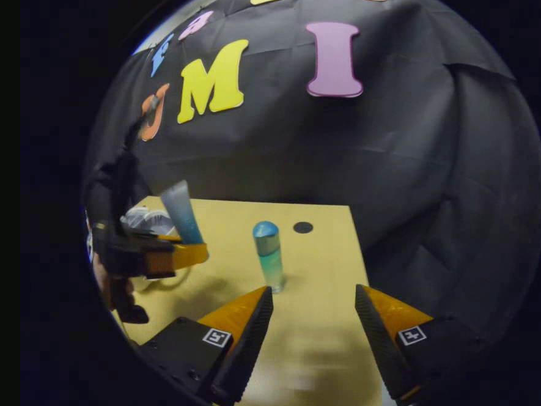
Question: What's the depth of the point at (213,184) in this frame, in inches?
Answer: 29 in.

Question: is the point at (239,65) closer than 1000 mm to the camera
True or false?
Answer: True.

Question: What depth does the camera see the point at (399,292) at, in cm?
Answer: 84 cm.

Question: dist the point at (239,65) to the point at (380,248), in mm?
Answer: 1016 mm.

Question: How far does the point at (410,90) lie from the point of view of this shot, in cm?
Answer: 44 cm.

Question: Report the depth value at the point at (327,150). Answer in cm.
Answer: 59 cm.

